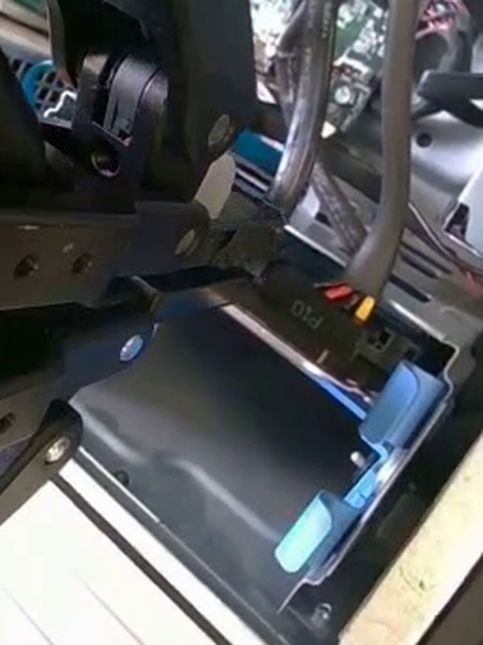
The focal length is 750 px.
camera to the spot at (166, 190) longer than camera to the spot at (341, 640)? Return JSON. {"estimate": false}
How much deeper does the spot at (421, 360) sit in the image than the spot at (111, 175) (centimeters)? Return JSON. {"estimate_cm": 5.0}
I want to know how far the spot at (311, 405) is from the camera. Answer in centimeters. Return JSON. {"estimate_cm": 27.9}
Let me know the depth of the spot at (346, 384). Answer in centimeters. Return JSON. {"estimate_cm": 16.1}
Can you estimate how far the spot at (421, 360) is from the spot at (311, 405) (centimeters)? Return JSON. {"estimate_cm": 12.8}
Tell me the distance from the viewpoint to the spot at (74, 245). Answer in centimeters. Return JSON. {"estimate_cm": 8.7}
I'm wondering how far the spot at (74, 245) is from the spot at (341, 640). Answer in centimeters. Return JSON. {"estimate_cm": 9.6}
